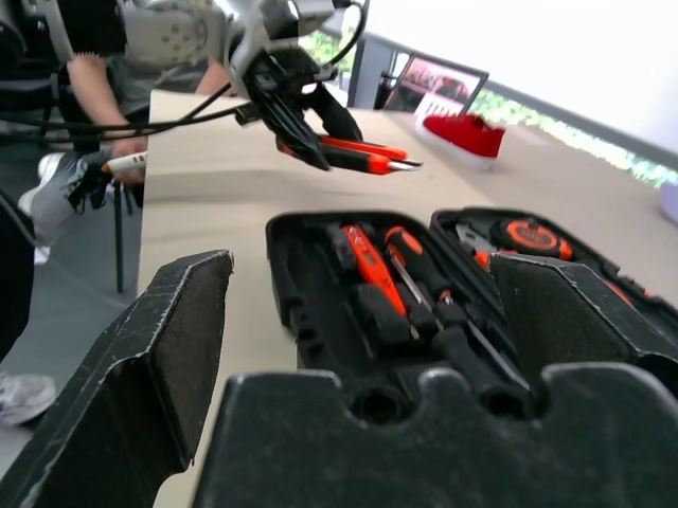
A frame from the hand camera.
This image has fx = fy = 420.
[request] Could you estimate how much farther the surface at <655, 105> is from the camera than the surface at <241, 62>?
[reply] Approximately 39.6 cm.
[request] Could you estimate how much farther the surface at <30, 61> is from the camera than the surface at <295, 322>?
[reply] Approximately 4.4 cm.
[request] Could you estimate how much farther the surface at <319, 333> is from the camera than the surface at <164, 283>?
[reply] Approximately 16.6 cm.
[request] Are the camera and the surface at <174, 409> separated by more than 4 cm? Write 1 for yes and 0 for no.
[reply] 1
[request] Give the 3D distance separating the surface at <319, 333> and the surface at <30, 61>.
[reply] Approximately 27.7 cm.
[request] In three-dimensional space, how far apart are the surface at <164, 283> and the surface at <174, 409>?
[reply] Approximately 2.1 cm.
